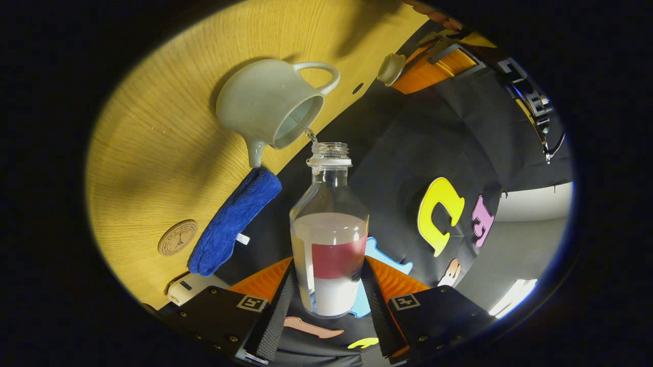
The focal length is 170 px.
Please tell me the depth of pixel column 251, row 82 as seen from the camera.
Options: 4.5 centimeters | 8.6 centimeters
8.6 centimeters
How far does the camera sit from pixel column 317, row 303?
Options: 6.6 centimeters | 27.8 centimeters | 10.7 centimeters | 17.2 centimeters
10.7 centimeters
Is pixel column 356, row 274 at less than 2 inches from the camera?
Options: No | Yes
No
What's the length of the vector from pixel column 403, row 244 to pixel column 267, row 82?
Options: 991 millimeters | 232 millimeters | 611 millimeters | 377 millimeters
611 millimeters
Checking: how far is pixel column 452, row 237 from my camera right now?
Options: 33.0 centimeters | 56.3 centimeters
56.3 centimeters
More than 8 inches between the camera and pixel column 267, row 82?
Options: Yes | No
No
